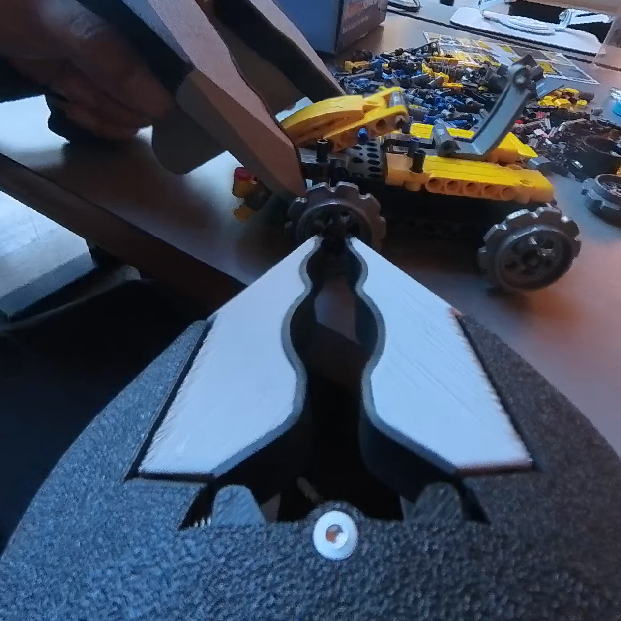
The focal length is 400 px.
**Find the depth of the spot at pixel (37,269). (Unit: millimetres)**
around 1085 millimetres

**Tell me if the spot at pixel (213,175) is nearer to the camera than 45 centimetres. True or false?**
true

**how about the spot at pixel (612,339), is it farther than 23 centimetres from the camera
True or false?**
false

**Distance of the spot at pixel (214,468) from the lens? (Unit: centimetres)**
around 6.7 centimetres

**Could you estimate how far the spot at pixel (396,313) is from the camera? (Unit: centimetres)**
around 9.7 centimetres

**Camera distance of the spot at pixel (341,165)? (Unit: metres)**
around 0.161 metres

